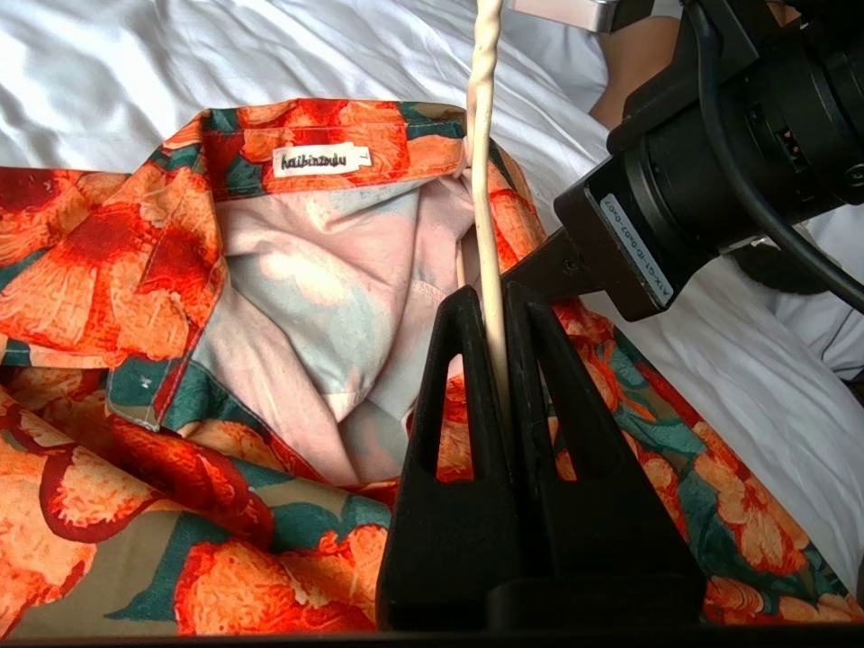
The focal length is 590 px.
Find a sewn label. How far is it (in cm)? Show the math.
Pixel: (321, 158)
Opposite edges: (273, 163), (370, 156)
Apparent size = √((370 - 273)² + (163 - 156)²) = 97 px
Real size ≈ 5.1 cm
Depth = focal length · real size / apparent size = 590 · 5.1 / 97 = 31.0 cm
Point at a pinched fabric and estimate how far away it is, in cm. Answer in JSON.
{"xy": [98, 505], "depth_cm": 18.1}
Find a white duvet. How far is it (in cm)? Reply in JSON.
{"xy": [46, 82], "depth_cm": 32.9}
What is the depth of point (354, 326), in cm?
27.8
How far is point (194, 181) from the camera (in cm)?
26.7
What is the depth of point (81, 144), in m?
0.32
